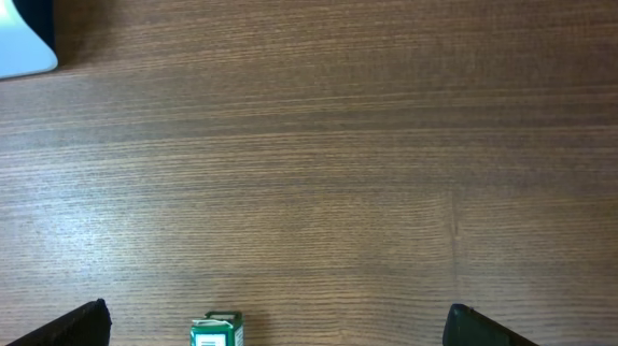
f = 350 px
From the look of it, the green box located at 219,329 is 20.2 centimeters from the camera.
The off-center distance of the green box located at 219,329 from the gripper centerline is 3.4 centimeters left.
In the camera picture, the vertical way to aim at the green box located at 219,329 is down.
